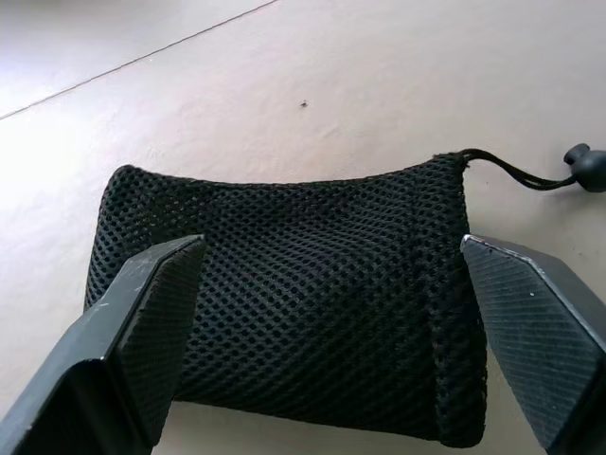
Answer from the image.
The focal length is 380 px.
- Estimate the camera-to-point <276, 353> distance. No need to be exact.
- 4 inches
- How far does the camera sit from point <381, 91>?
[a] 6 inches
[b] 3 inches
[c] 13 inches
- a
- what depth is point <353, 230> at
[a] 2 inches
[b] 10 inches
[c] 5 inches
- c
